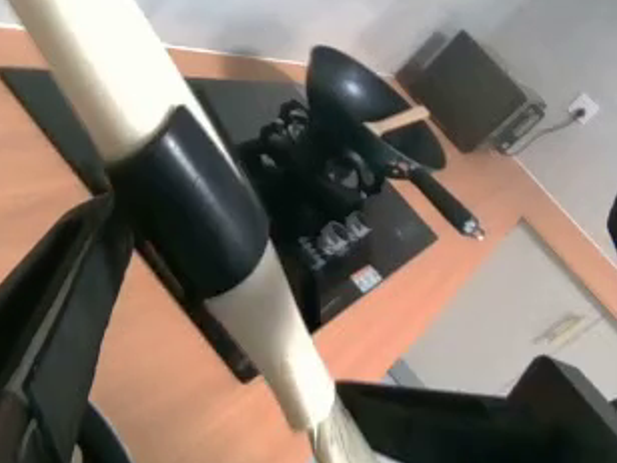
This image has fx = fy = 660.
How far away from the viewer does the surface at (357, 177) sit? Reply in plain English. The surface at (357, 177) has a depth from the camera of 0.869 m.
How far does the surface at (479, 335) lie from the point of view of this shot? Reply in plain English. In camera coordinates, the surface at (479, 335) has a depth of 1.914 m.
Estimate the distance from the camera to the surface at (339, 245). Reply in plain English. In camera coordinates, the surface at (339, 245) has a depth of 0.813 m.
